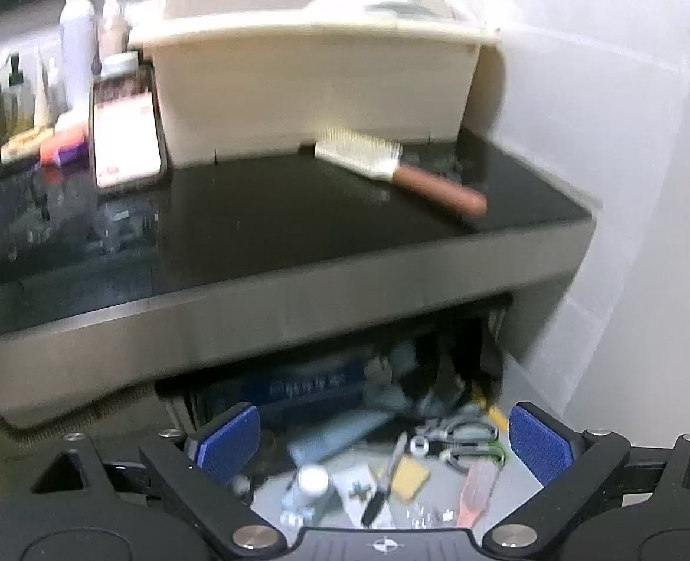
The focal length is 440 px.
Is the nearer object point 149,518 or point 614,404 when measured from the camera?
point 149,518

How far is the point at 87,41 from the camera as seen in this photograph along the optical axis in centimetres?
50.4

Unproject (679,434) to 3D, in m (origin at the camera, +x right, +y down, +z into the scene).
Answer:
(0.348, 0.159, 0.344)

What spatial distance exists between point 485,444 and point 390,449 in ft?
0.421

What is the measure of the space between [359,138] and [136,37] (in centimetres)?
25.7

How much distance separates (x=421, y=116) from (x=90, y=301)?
1.387 feet

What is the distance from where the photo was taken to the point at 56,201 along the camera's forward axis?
394mm

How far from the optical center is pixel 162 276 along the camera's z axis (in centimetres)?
29.8

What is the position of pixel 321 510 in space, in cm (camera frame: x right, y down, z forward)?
(-3.0, 25.5, 44.5)

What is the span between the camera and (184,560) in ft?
0.177

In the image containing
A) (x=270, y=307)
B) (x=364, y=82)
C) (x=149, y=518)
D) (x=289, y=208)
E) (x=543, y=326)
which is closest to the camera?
(x=149, y=518)

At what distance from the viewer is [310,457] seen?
498mm

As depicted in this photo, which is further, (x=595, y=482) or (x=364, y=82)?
(x=364, y=82)

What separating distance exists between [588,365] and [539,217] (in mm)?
205

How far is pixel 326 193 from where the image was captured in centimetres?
40.6

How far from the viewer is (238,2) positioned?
45.5 cm

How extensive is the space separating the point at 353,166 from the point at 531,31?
11.18 inches

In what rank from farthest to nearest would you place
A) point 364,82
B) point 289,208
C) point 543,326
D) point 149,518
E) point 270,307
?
point 543,326, point 364,82, point 289,208, point 270,307, point 149,518

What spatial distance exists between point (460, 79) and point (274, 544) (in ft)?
1.789

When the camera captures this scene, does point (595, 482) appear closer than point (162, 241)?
Yes

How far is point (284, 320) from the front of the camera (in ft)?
1.100

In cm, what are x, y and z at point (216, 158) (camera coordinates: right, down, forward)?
(-14.3, -13.4, 45.9)

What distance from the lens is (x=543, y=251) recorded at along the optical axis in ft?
1.351
